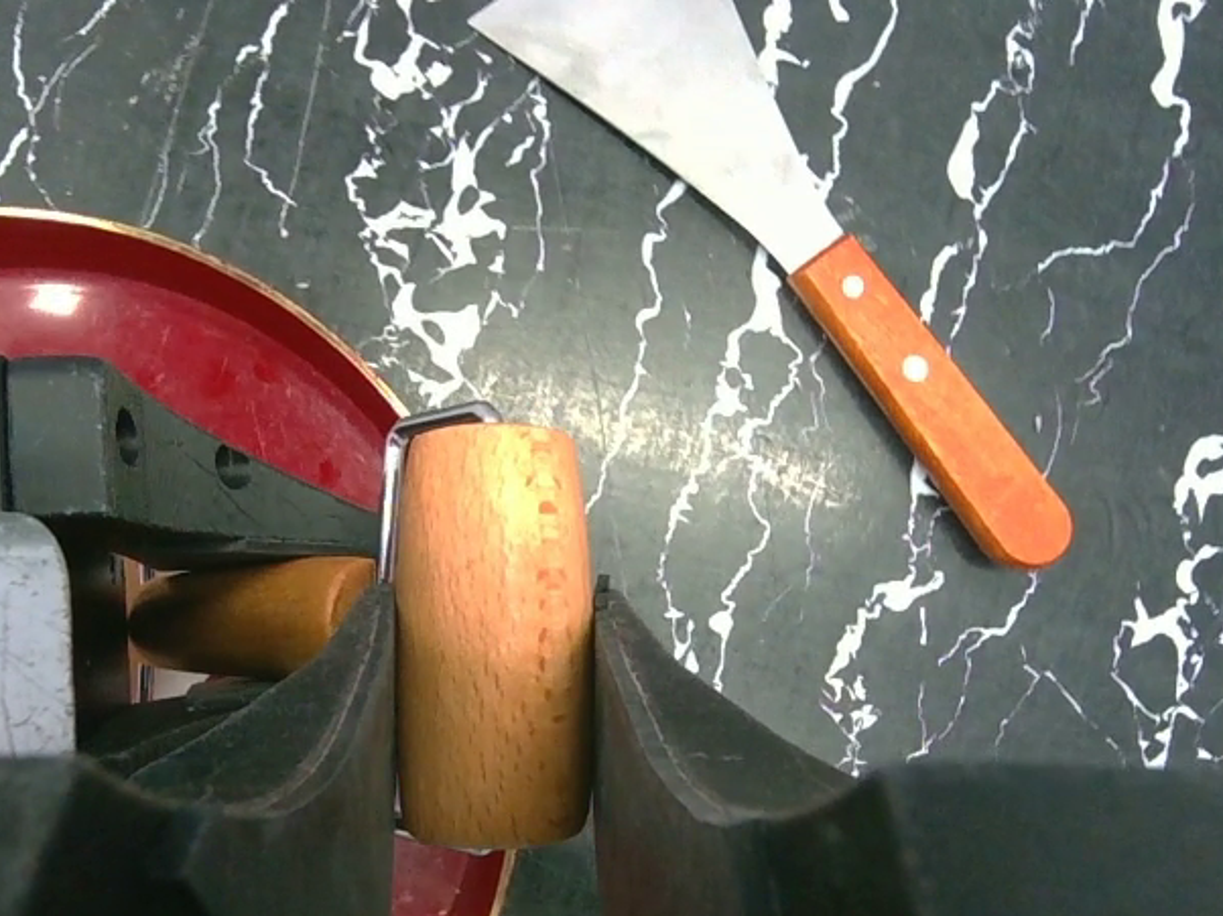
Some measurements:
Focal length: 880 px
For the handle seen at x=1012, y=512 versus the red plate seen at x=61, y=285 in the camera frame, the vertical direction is down.
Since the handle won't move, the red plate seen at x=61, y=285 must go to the right in the image to meet it.
